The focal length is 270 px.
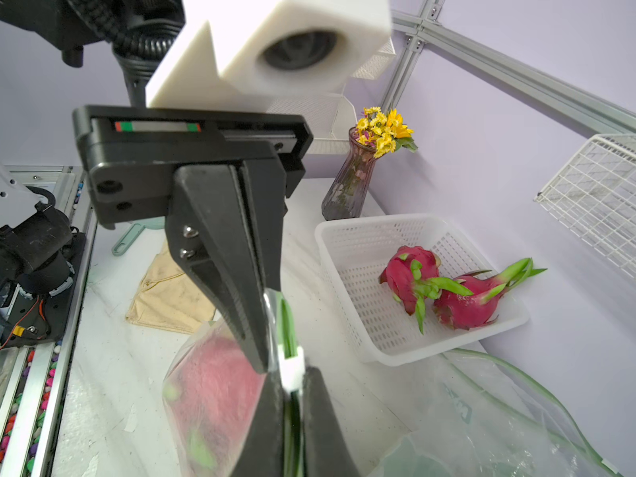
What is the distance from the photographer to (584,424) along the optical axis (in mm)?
478

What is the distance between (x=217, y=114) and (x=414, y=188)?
2.277 feet

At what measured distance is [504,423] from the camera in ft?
1.604

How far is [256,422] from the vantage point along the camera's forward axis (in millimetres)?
70

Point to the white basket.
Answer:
[343, 281]

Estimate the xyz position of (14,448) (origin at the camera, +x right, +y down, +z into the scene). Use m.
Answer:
(-0.358, 0.231, 0.283)

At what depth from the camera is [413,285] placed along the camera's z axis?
0.503 metres

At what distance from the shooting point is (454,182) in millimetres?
636

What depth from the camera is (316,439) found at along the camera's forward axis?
0.066m

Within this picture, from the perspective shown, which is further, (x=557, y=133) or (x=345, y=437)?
(x=557, y=133)

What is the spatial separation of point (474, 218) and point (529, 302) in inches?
6.83

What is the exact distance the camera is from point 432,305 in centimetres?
57.0

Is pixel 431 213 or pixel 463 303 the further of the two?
pixel 431 213

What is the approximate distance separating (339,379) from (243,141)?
16.91 inches

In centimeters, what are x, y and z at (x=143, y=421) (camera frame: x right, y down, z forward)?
(-23.2, 22.6, 33.5)

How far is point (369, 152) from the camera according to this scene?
56.3 cm

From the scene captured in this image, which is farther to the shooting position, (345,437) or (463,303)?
(463,303)

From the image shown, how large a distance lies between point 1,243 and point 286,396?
1.453ft
